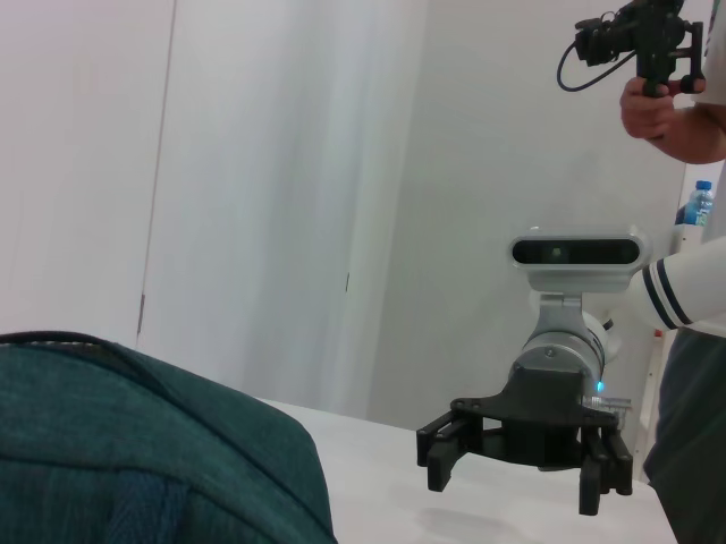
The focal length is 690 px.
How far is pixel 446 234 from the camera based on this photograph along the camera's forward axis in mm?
1815

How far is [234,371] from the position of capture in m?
1.013

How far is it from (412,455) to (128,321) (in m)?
0.354

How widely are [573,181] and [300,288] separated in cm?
86.4

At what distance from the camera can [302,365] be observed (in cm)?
129.9

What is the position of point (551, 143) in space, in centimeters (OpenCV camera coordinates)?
(48.8, -32.8, 172.8)

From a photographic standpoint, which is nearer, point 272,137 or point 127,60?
point 127,60

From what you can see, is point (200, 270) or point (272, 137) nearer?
point (200, 270)

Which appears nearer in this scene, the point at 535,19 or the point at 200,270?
the point at 200,270

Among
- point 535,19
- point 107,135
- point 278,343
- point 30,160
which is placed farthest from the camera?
point 535,19

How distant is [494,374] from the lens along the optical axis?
179.7 centimetres

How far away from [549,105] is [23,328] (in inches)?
56.46

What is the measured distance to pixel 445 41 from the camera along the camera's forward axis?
1747 mm

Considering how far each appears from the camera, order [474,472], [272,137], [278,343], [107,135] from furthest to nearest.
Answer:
[278,343], [272,137], [474,472], [107,135]

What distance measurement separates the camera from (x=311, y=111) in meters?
1.121

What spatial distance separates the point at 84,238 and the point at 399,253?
4.102 ft

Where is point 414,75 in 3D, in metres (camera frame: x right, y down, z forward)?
(0.147, -0.498, 1.727)

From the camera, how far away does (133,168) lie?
0.697 meters

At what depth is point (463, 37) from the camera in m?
1.738

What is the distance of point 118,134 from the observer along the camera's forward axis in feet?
2.182

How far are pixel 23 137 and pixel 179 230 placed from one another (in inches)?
10.35

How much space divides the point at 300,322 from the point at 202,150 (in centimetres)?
49.2

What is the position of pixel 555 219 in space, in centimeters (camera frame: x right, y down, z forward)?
(50.4, -14.1, 175.2)
